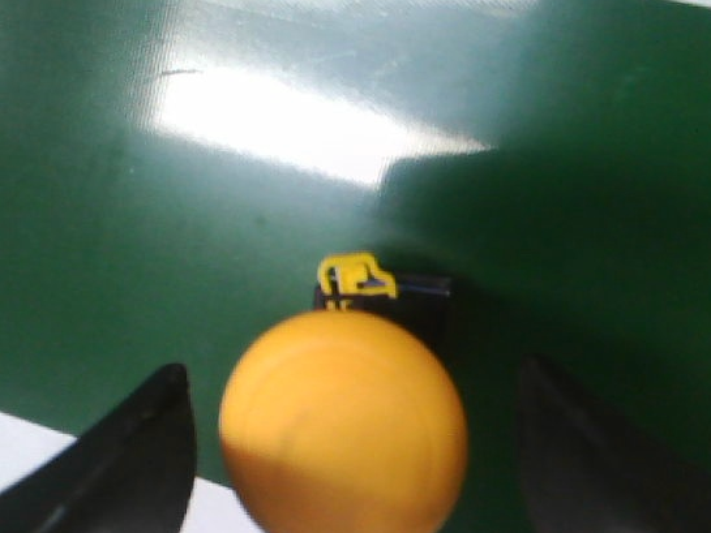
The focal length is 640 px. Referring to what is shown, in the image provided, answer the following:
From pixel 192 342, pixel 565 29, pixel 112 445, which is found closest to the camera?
pixel 112 445

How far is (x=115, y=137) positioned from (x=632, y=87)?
13.4cm

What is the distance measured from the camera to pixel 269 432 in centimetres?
10.0

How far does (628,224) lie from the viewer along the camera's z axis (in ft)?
0.517

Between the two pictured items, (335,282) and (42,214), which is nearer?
(335,282)

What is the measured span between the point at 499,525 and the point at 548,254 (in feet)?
0.233

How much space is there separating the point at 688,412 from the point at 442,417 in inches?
3.47

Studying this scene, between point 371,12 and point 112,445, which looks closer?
point 112,445

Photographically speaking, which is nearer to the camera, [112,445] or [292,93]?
[112,445]

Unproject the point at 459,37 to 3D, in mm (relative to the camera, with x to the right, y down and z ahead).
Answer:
(26, -57, 158)

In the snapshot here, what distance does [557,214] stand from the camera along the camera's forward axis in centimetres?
16.0

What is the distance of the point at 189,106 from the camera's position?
0.170 m

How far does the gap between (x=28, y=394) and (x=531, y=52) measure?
0.166 meters

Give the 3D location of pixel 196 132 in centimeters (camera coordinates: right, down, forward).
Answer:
(-4.3, -3.6, 17.1)

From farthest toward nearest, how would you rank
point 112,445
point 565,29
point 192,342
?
1. point 192,342
2. point 565,29
3. point 112,445

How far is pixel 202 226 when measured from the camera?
17.3 cm

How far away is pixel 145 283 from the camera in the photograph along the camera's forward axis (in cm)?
17.8

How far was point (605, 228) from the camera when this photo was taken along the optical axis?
15.8cm

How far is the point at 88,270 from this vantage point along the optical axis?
180 millimetres

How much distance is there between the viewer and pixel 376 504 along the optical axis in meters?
0.100

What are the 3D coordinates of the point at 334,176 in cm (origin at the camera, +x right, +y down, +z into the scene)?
(-0.5, -2.4, 16.7)

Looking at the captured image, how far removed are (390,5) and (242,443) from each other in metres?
0.113

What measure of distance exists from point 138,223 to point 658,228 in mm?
134
